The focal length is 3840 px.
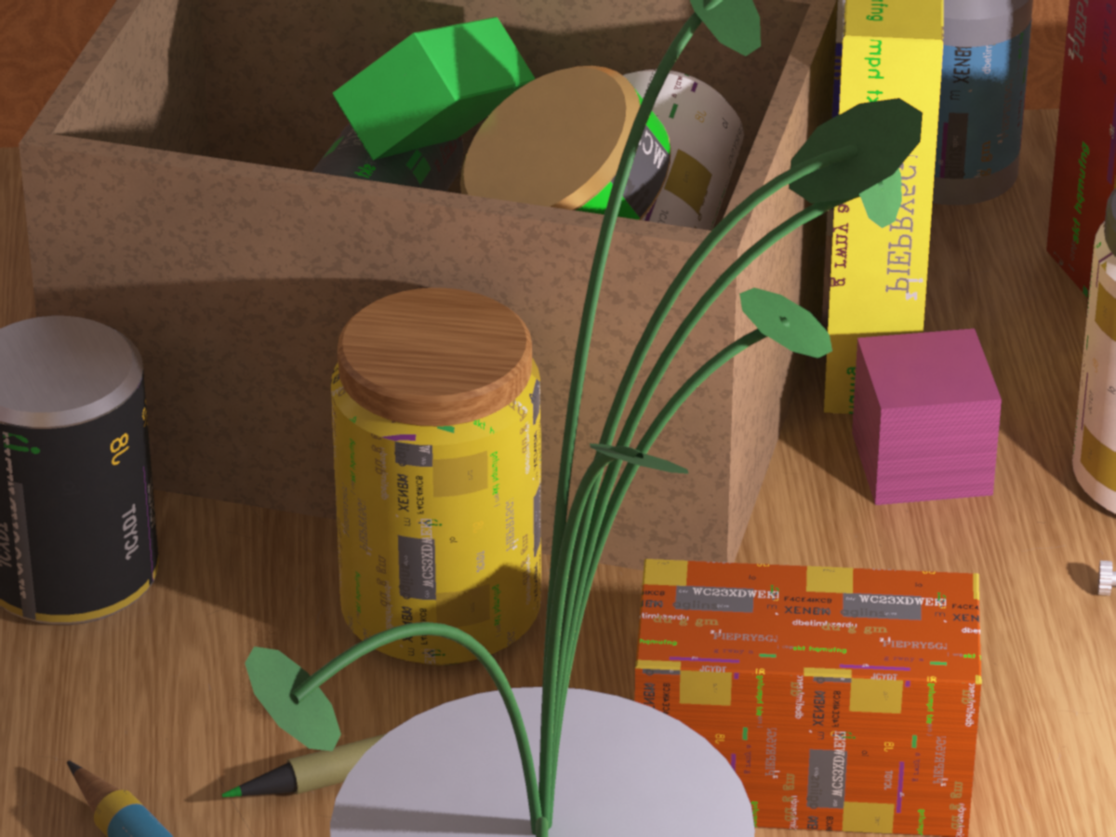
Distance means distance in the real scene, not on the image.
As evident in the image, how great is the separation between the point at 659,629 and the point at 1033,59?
2.693ft

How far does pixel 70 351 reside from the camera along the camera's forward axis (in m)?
1.554

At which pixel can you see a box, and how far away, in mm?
(822, 687), 1444 mm

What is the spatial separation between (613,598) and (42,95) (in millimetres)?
695

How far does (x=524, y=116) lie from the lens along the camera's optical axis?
62.76 inches

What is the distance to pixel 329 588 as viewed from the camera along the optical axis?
5.271 ft

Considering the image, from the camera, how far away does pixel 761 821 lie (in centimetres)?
148.8

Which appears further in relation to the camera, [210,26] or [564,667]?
[210,26]

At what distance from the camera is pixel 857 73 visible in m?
1.595

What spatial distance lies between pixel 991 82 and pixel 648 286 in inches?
13.10

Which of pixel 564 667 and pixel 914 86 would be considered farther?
pixel 914 86

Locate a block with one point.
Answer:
(925, 417)

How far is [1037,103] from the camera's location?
7.264 feet

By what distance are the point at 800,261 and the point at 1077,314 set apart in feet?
0.534

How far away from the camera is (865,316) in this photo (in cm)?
166.9

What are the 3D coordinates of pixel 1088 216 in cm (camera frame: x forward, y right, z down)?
(175.2, 24.2, -9.2)

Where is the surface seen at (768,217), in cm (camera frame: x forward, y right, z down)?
(156.8, 8.6, -8.2)

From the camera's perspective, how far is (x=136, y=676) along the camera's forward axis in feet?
5.124

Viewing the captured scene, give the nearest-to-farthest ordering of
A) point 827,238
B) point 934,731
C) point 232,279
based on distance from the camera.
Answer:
point 934,731 → point 232,279 → point 827,238
